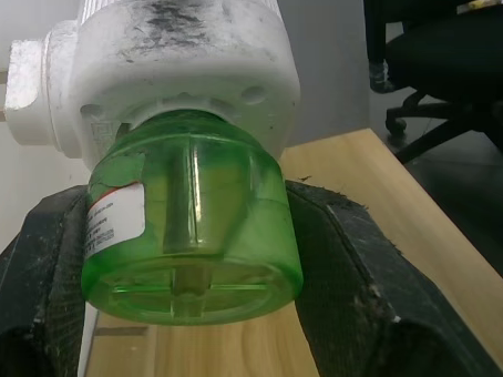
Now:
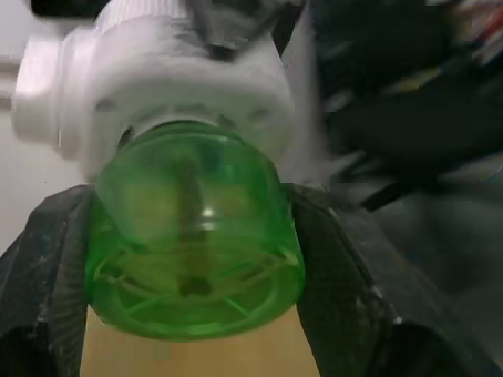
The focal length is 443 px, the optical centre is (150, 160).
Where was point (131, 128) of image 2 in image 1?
moved
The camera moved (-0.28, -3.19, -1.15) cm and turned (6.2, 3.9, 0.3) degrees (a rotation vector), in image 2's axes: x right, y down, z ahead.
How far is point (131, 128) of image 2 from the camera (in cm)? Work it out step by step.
In image 1: it moved, so can't triangulate
Depth ≈ 10.3 cm
